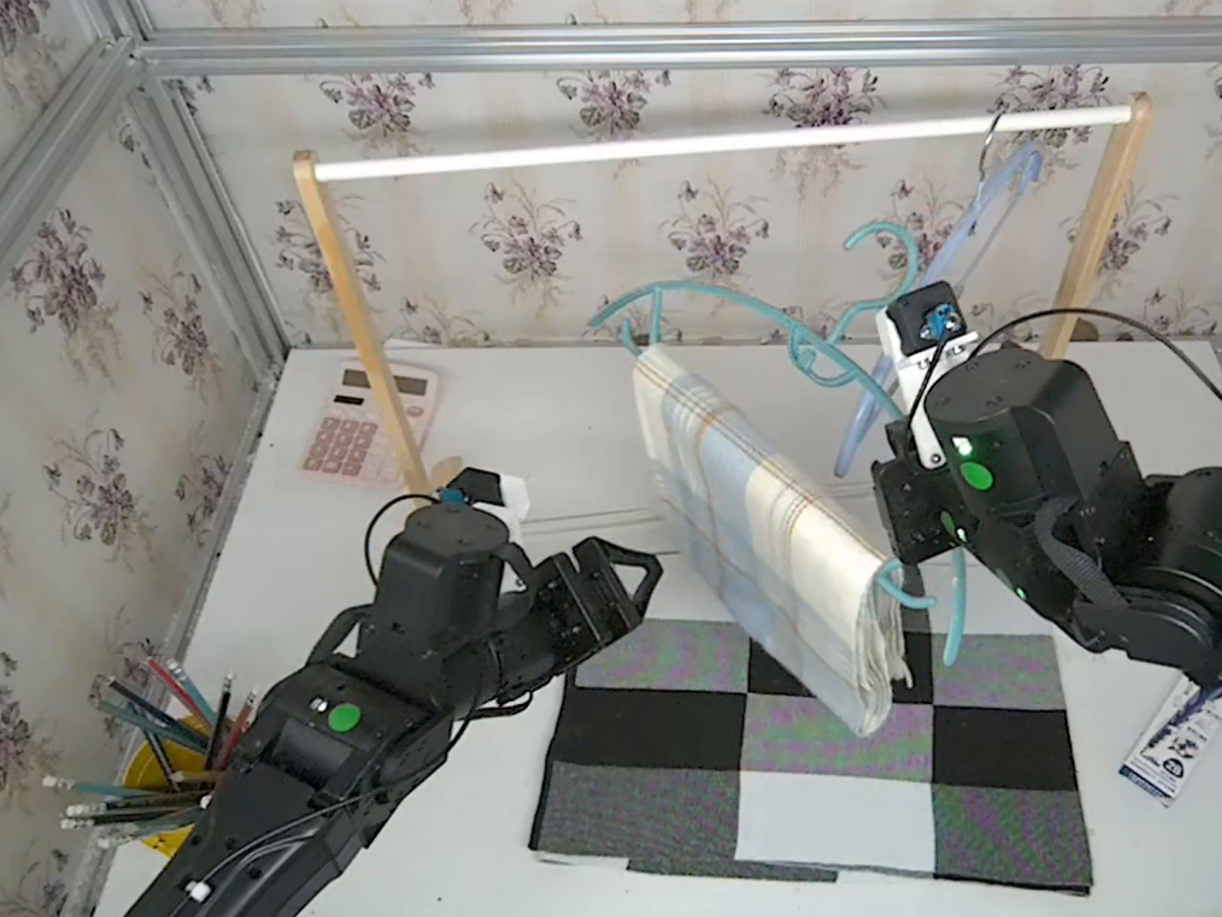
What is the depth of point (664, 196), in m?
1.138
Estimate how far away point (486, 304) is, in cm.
122.5
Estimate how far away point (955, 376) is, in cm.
47.2
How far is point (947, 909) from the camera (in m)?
0.837
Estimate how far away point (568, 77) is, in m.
1.029
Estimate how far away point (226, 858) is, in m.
0.467
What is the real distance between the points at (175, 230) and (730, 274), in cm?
59.3
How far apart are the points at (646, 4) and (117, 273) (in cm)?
55.4
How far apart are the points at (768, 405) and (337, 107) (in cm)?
59.2
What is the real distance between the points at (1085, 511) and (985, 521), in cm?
5.0
